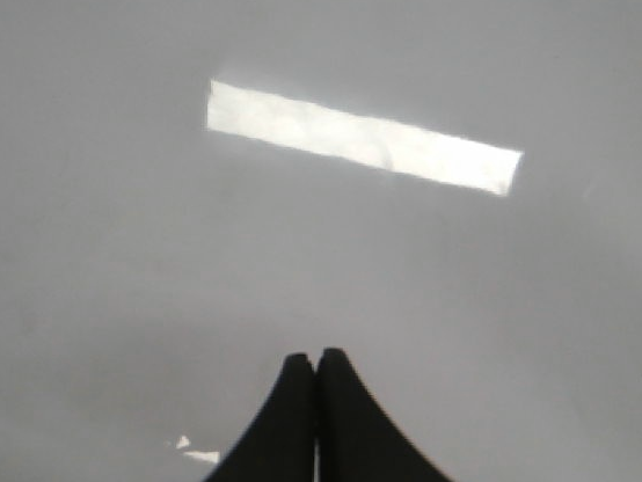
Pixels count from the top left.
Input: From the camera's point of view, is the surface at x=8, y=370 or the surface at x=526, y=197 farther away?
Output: surface at x=526, y=197
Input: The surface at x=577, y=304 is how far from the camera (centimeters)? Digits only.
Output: 21.1
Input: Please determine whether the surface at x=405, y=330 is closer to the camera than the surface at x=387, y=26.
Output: Yes
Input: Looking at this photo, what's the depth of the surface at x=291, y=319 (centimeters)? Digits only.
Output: 19.8
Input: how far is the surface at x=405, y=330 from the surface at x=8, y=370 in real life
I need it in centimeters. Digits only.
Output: 13.2
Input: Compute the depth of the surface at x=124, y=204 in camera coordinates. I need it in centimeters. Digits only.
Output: 20.1
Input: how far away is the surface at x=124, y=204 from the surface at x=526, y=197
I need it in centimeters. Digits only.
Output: 15.0
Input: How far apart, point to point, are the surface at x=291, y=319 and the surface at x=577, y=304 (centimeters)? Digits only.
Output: 10.5
